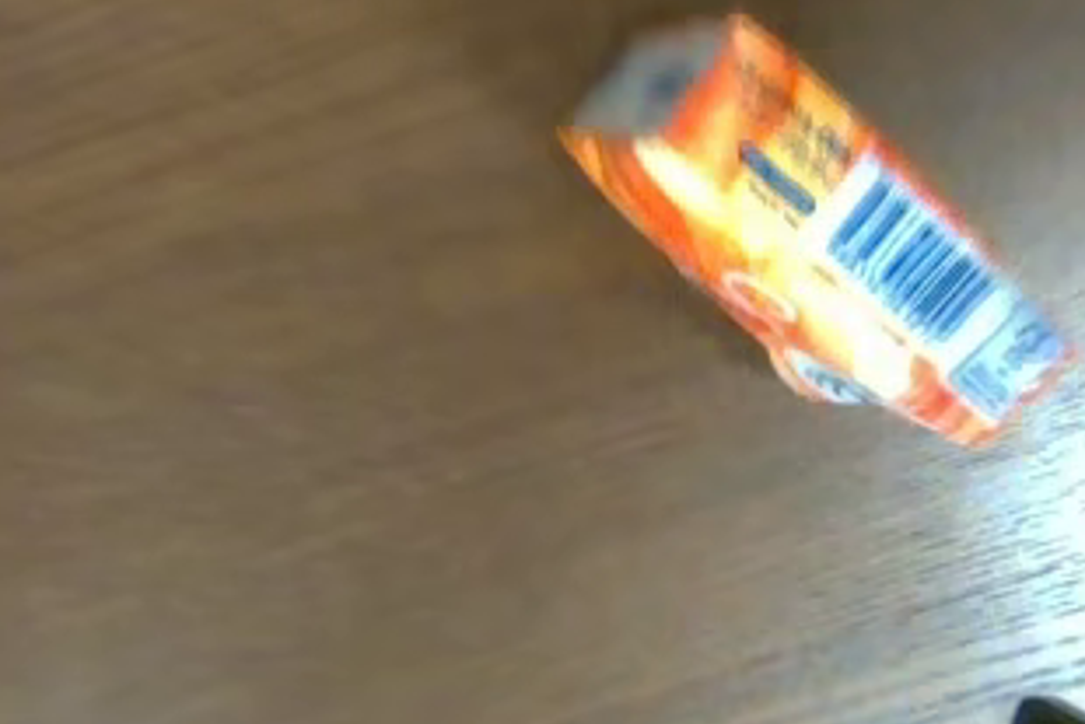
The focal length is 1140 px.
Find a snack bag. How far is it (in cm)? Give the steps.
Pixel: (747, 169)
Edge pixels: (738, 316), (901, 157)
Apparent size = √((901 - 738)² + (316 - 157)²) = 228 px
Actual size ≈ 3.4 cm
Distance = focal length · actual size / apparent size = 1140 · 3.4 / 228 = 17.0 cm
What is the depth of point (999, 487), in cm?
23.4
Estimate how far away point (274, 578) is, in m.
0.22
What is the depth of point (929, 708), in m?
0.24
